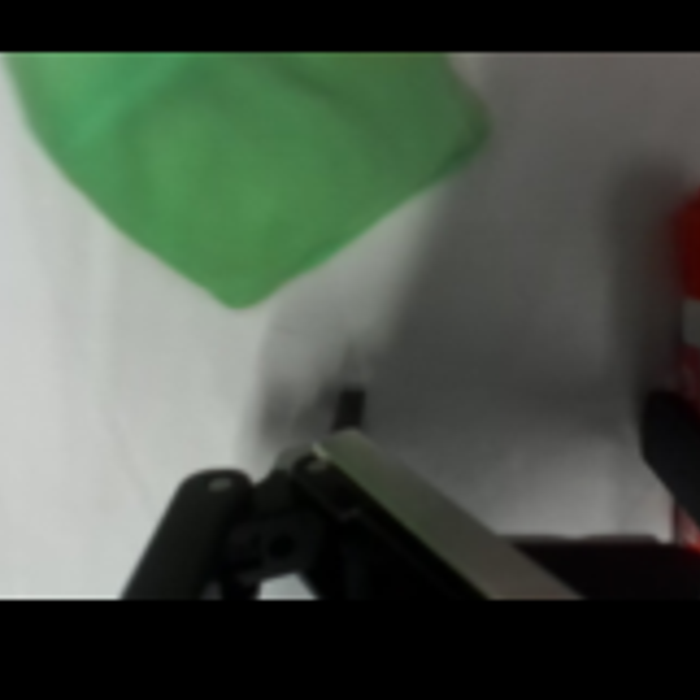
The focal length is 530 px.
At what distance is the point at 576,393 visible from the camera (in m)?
0.15

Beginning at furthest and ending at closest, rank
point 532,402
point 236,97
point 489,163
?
1. point 532,402
2. point 489,163
3. point 236,97

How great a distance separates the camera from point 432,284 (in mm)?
144

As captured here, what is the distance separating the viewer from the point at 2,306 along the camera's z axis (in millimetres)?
158

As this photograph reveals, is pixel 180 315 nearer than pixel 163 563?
No

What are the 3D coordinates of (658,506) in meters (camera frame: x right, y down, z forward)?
(0.098, 0.050, 0.159)

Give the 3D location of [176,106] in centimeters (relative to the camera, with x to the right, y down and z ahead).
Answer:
(-3.1, -4.4, 9.8)

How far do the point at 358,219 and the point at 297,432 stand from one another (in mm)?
68

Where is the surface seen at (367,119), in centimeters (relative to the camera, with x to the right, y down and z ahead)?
(0.4, -4.8, 10.8)

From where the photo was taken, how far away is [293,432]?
0.16 meters

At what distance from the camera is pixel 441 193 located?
13.5cm

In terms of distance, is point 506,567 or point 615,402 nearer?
point 506,567

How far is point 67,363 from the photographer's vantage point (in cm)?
16.2

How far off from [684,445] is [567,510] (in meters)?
0.05

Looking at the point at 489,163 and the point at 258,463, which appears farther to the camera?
the point at 258,463

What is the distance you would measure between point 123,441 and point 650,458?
0.16 m

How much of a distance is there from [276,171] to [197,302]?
5.3 centimetres

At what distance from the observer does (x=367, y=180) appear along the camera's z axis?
0.12m

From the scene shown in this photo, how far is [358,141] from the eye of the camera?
0.11 m

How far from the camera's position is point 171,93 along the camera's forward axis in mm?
96

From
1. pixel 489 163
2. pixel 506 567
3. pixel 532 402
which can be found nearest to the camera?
pixel 506 567

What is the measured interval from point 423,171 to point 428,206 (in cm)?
1.5

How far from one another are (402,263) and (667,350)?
8.1 cm
